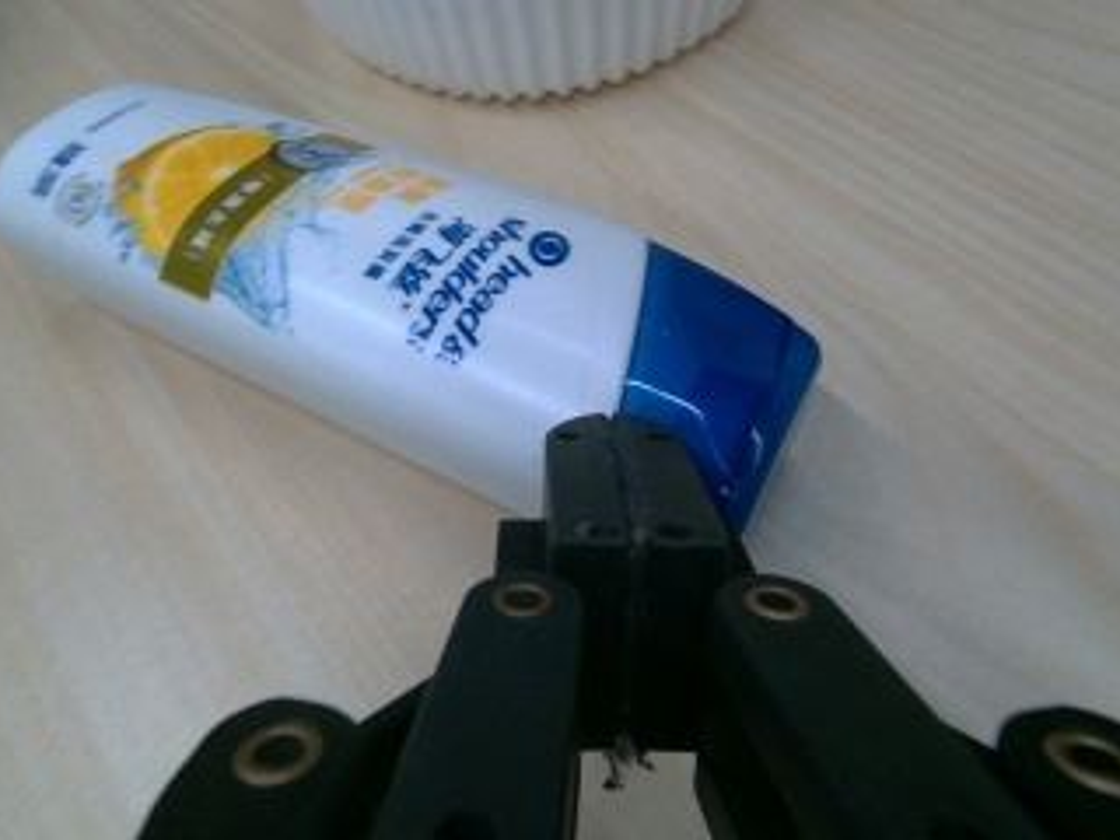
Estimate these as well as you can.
If this image were rotated 180 degrees, on which side of the blue cap at (726,358) would the bottle at (442,306) be, right or left? right
If a visual-servo error is the bottle at (442,306)'s pixel position minus the blue cap at (726,358)'s, does the x part of that error point left or right? left
